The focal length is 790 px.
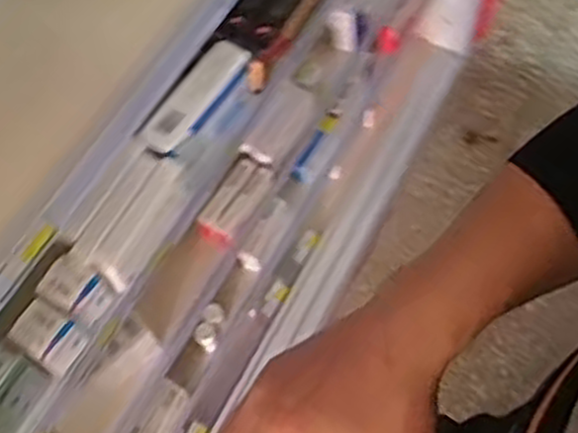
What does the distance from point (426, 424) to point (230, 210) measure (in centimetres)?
65.1

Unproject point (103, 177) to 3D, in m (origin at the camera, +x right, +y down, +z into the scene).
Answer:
(-0.177, -0.037, 0.747)

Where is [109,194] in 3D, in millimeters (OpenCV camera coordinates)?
(-172, -21, 752)

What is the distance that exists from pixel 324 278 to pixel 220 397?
32.3 centimetres

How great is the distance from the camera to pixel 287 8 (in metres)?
0.849

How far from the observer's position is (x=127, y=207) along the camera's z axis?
76.5 centimetres

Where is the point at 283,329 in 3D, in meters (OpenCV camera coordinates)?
(-0.011, 0.220, 1.556)

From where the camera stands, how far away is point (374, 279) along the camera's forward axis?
159.4cm

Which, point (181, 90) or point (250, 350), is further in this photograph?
point (250, 350)

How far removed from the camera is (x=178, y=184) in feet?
2.600

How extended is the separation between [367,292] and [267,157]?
0.613 meters

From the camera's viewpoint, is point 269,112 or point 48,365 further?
point 269,112

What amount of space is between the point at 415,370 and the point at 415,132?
4.526 ft

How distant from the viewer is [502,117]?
1.809m

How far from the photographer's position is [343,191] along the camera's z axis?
162.2 cm

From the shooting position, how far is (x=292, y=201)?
1.312 m

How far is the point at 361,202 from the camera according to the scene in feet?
5.351

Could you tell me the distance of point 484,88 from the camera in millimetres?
1823

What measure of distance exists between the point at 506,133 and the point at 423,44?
0.282 metres

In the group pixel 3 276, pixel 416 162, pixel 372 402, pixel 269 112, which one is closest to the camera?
pixel 372 402

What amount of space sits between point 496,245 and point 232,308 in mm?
918

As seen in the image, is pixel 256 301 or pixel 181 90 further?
pixel 256 301

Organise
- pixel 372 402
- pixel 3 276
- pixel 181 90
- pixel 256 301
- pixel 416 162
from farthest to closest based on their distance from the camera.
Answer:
1. pixel 416 162
2. pixel 256 301
3. pixel 181 90
4. pixel 3 276
5. pixel 372 402
